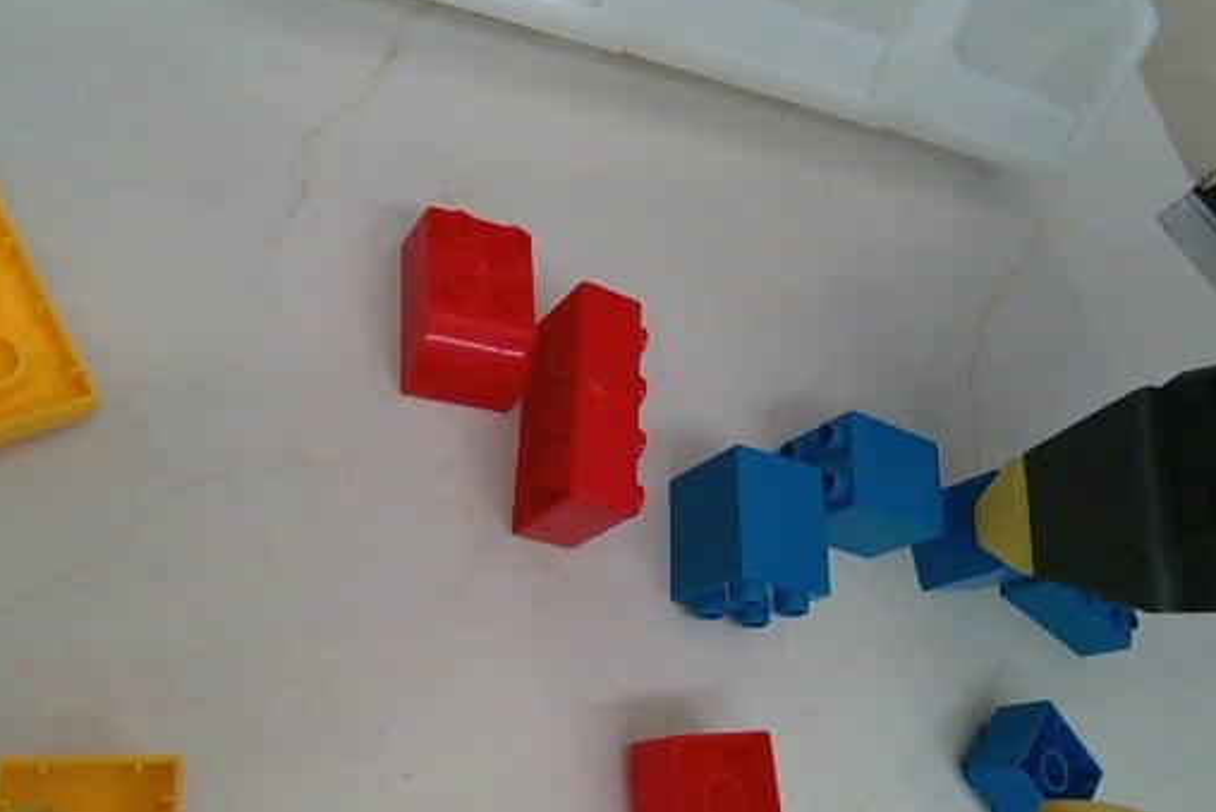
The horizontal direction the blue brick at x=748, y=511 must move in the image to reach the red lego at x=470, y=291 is left.
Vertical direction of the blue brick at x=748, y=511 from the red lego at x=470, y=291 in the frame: down
